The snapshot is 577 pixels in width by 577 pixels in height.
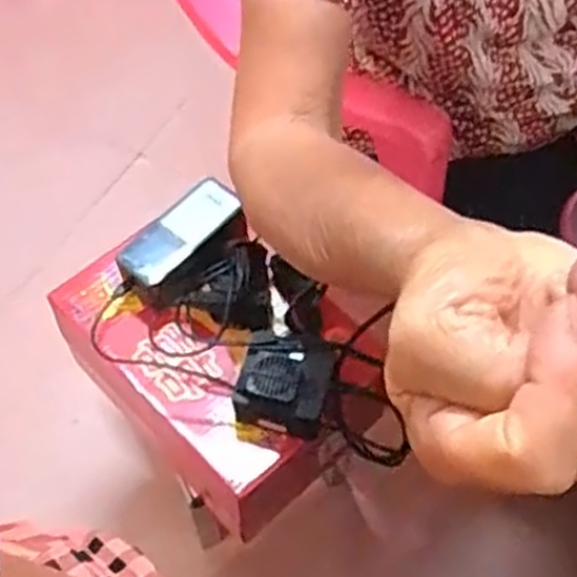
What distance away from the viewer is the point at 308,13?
0.450m

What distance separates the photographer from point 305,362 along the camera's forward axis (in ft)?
2.272

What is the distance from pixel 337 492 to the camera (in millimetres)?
1044

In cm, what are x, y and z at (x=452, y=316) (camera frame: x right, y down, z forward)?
(4.6, 0.8, 22.6)

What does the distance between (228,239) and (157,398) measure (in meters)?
0.163

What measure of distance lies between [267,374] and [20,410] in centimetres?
62.1

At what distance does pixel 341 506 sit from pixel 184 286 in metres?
0.429

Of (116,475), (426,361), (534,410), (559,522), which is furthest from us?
(116,475)

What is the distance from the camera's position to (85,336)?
0.783 m

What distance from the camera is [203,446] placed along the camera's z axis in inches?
28.33

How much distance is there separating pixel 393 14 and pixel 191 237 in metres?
0.307

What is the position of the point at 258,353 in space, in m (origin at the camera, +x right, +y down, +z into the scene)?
(-0.026, 0.056, 0.695)

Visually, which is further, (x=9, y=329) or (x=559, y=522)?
(x=9, y=329)

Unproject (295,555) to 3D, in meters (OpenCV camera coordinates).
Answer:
(0.010, 0.345, 1.043)

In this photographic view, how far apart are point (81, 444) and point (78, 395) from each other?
0.067 m

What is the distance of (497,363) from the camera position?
8.54 inches

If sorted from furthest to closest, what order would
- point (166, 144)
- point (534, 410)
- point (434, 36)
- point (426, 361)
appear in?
1. point (166, 144)
2. point (434, 36)
3. point (426, 361)
4. point (534, 410)

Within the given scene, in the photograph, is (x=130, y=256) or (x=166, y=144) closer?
(x=130, y=256)

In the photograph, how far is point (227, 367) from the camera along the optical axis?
30.42 inches

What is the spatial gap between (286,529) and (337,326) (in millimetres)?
411

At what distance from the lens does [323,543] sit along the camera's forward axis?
3.420 feet

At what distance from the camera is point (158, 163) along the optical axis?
1394 mm

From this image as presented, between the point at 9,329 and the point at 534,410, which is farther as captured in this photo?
the point at 9,329
